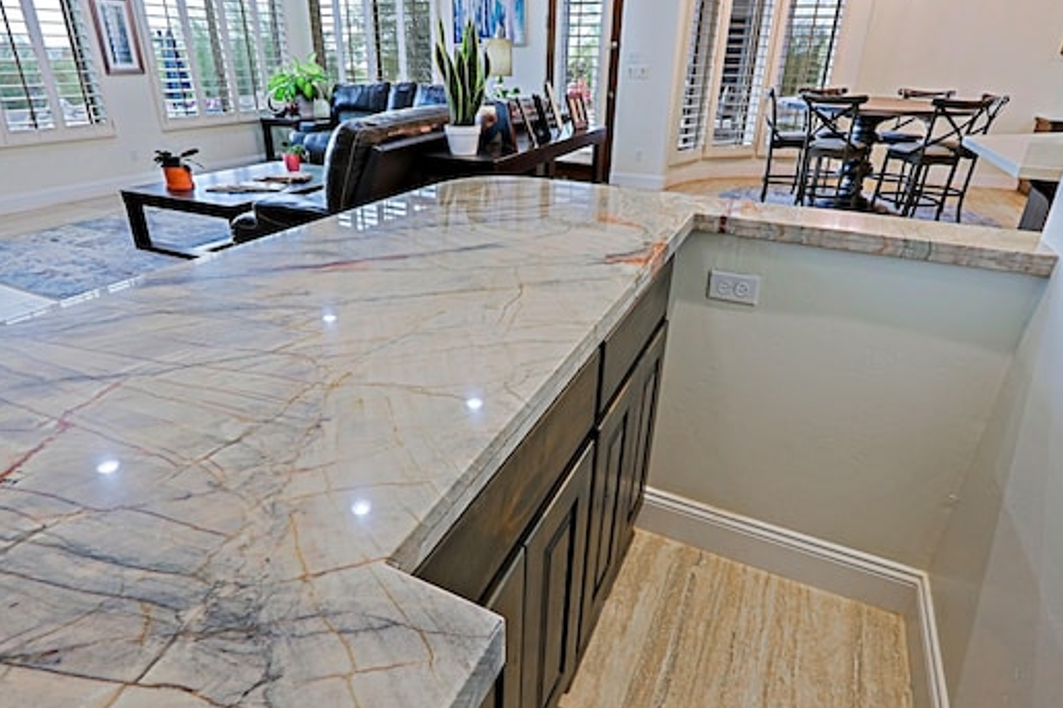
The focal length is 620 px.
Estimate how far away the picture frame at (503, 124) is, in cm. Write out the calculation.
Opposite edges: (500, 101), (507, 153)
True span ~ 31.1 cm
Apparent span = sqrt((507 - 500)**2 + (153 - 101)**2) = 52 px
Depth = focal length * true span / apparent span = 620 * 31.1 / 52 = 370.8 cm
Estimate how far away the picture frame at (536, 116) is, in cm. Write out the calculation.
Opposite edges: (531, 94), (544, 144)
True span ~ 32.5 cm
Apparent span = sqrt((544 - 531)**2 + (144 - 94)**2) = 52 px
Depth = focal length * true span / apparent span = 620 * 32.5 / 52 = 387.5 cm
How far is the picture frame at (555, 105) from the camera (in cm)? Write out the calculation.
Opposite edges: (548, 80), (562, 129)
True span ~ 36.8 cm
Apparent span = sqrt((562 - 548)**2 + (129 - 80)**2) = 51 px
Depth = focal length * true span / apparent span = 620 * 36.8 / 51 = 447.4 cm
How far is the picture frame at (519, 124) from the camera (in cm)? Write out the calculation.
Opposite edges: (515, 97), (525, 150)
True span ~ 32.1 cm
Apparent span = sqrt((525 - 515)**2 + (150 - 97)**2) = 54 px
Depth = focal length * true span / apparent span = 620 * 32.1 / 54 = 368.6 cm
